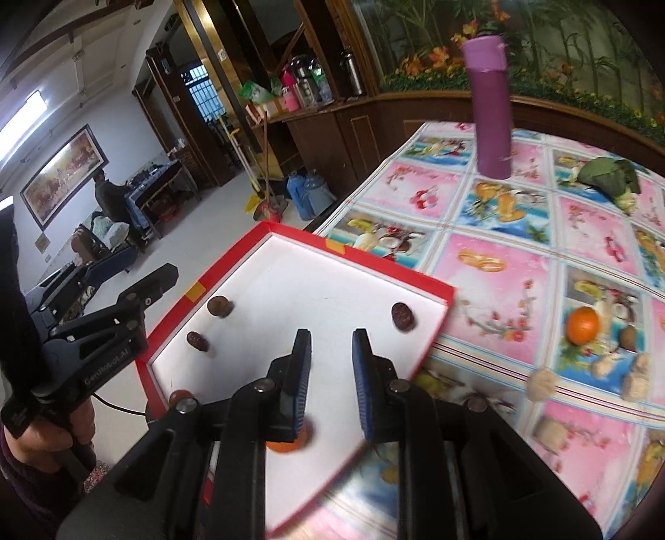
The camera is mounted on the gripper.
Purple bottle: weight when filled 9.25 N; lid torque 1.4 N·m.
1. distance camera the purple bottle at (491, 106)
24.3 cm
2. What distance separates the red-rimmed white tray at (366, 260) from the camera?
25.4 cm
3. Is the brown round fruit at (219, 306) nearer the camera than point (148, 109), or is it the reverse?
The brown round fruit at (219, 306)
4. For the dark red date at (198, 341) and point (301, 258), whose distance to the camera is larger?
Point (301, 258)
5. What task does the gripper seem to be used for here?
It seems to be picking up or sorting small food items on and around a tray.
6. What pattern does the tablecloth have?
It has a grid of pink and blue squares printed with flowers and other pictures.
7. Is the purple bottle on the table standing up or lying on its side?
Standing up
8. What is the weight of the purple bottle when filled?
The purple bottle weighs 9.25 N when filled.
